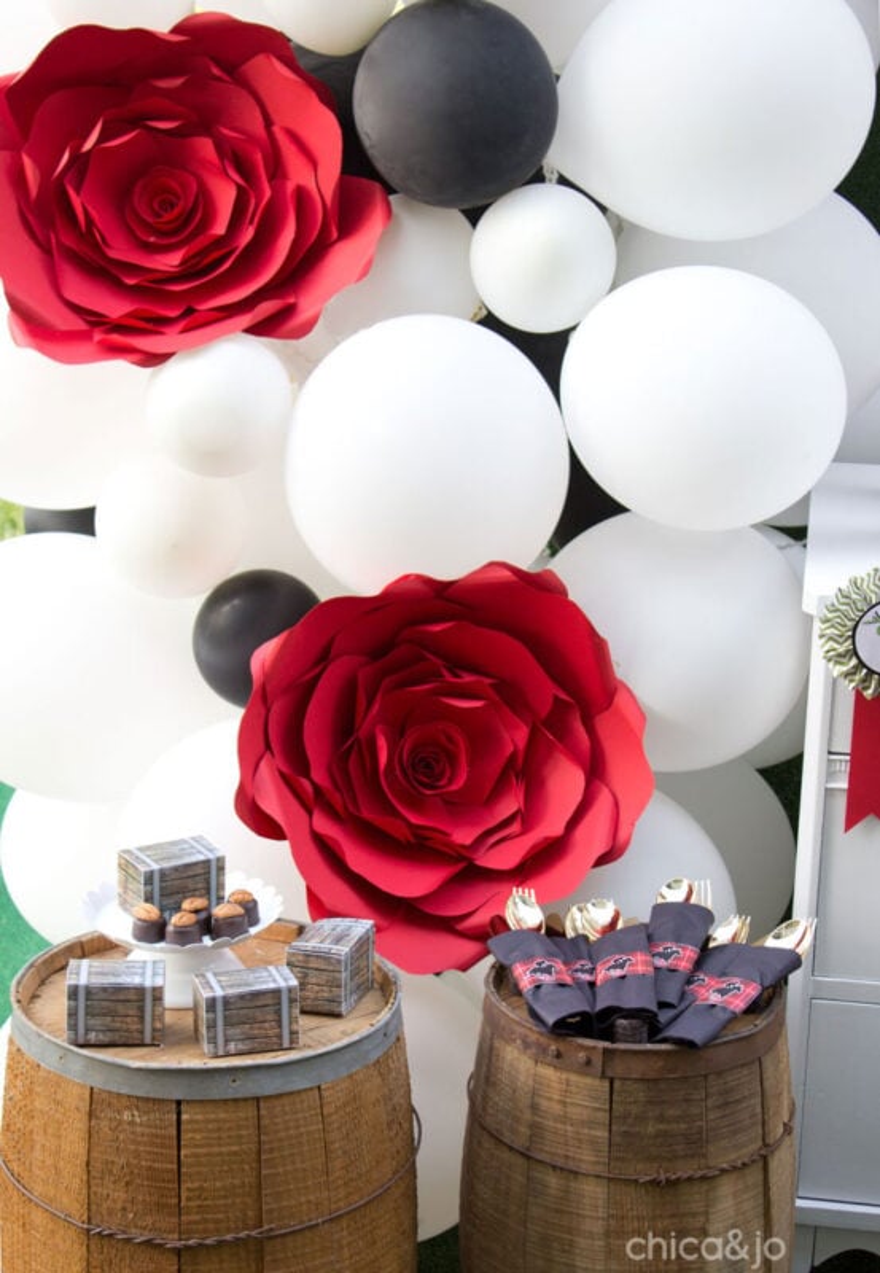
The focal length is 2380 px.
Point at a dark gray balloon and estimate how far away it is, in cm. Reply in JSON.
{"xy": [244, 626], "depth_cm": 234.9}
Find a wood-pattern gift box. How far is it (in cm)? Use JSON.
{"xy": [245, 1009], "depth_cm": 198.2}
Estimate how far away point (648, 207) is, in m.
2.312
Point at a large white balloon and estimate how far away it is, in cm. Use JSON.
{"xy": [702, 397], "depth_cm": 220.6}
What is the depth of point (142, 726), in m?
2.480
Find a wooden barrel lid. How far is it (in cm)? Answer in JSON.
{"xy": [180, 1041], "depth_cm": 201.8}
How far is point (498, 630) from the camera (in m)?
2.303
